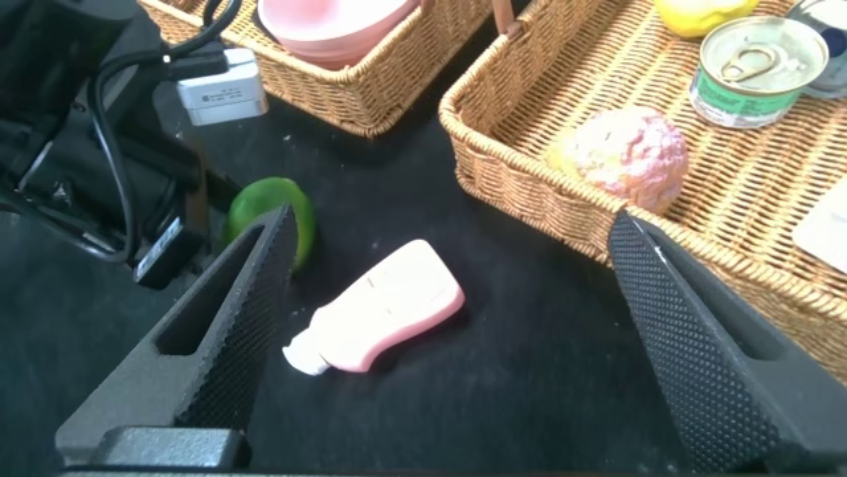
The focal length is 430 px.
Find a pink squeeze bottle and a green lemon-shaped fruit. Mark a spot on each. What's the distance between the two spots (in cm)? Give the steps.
Pink squeeze bottle: pixel (384, 308), depth ~ 26.3 cm
Green lemon-shaped fruit: pixel (270, 194), depth ~ 29.6 cm
Difference across the image ~ 10.9 cm
Depth difference = 29.6 - 26.3 = 3.3 cm
Distance = sqrt(difference across the image**2 + depth difference**2) = sqrt(10.9**2 + 3.3**2) = 11.4 cm
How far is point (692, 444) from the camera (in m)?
0.085
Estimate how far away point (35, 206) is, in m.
0.212
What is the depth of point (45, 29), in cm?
17.5
